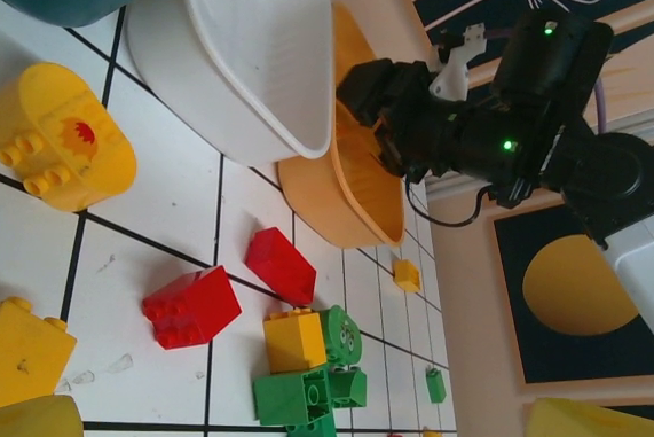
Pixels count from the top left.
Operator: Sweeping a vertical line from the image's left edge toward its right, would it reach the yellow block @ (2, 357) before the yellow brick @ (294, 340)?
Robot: yes
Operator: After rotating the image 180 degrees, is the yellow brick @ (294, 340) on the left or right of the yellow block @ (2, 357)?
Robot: left
